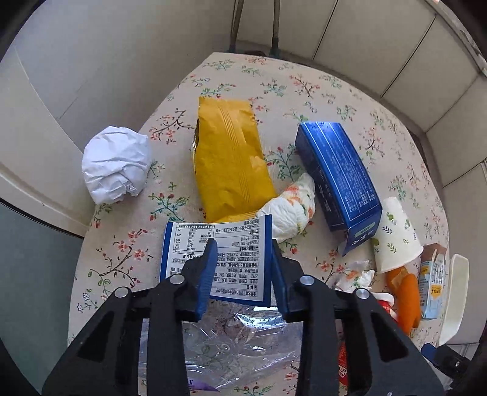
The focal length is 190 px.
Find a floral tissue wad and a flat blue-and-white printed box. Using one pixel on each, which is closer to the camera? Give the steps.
Floral tissue wad: at (292, 210), depth ≈ 15.3 cm
Flat blue-and-white printed box: at (231, 252), depth ≈ 11.5 cm
Compare the depths: 11.5 < 15.3
Answer: flat blue-and-white printed box
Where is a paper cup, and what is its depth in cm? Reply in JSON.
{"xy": [395, 234], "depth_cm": 15.6}
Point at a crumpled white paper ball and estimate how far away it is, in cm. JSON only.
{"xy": [117, 164], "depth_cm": 12.3}
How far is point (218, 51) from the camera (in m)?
0.57
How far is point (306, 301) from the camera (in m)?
0.07
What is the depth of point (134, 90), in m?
0.30
